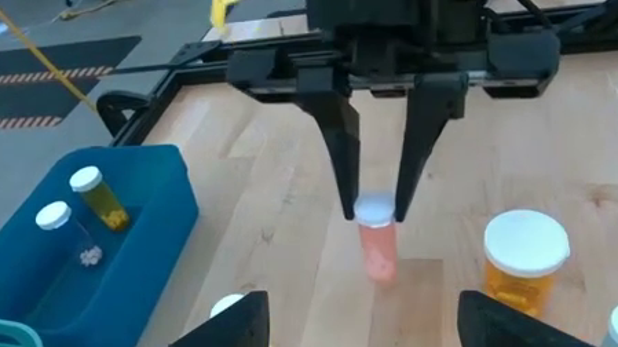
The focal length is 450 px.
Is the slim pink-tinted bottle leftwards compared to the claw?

no

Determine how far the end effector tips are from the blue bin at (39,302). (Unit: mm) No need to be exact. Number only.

375

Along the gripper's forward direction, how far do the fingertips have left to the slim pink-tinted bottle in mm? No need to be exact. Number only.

158

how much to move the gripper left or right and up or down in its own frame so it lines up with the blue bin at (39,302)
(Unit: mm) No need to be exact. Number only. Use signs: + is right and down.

[-257, 128]

